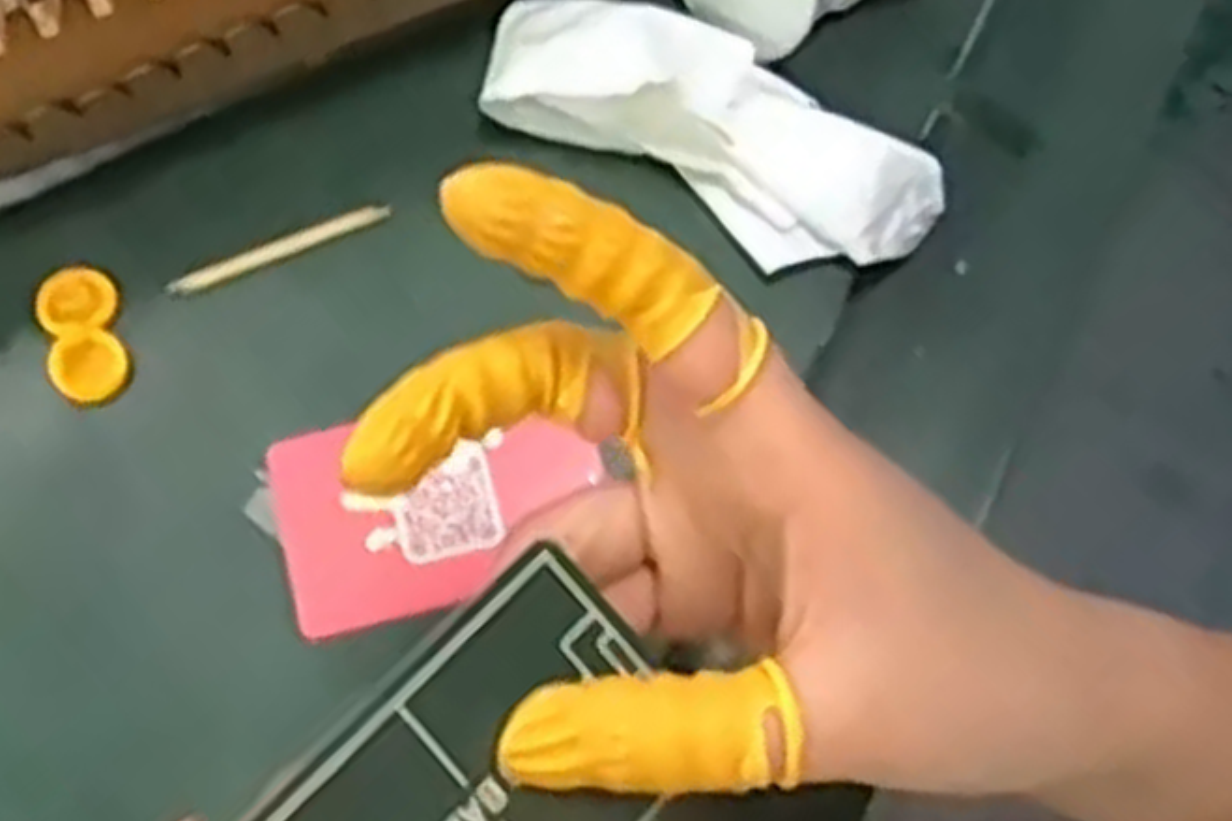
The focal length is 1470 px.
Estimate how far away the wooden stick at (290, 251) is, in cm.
41.6
